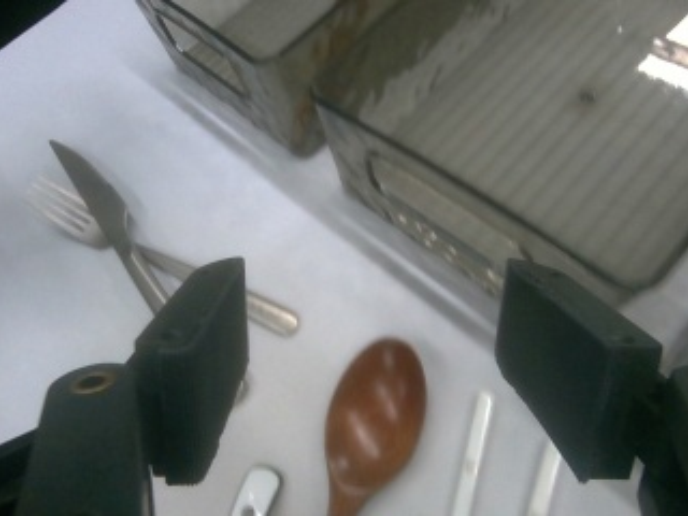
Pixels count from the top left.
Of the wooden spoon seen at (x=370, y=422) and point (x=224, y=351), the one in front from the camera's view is point (x=224, y=351).
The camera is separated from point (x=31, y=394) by 9.8 inches.
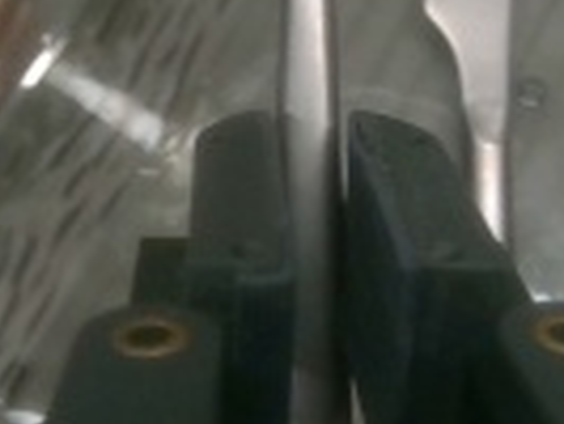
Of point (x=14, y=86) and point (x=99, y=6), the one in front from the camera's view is point (x=14, y=86).
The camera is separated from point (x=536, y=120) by 8.9 inches.
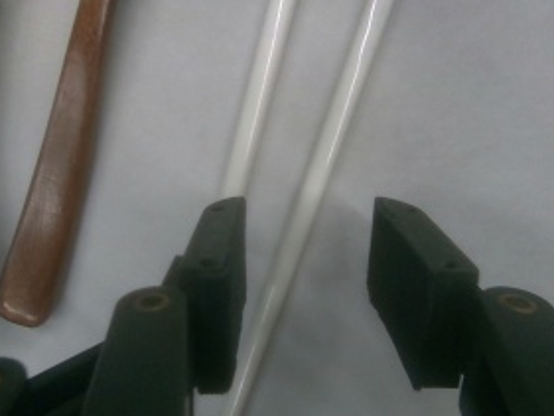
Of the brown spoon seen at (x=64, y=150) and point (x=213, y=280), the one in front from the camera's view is point (x=213, y=280).
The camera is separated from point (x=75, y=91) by 4.4 inches.
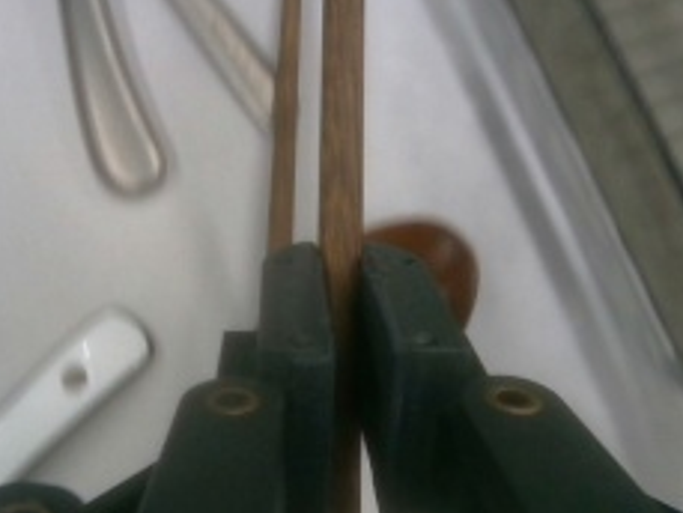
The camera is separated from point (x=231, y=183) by 6.9 inches.
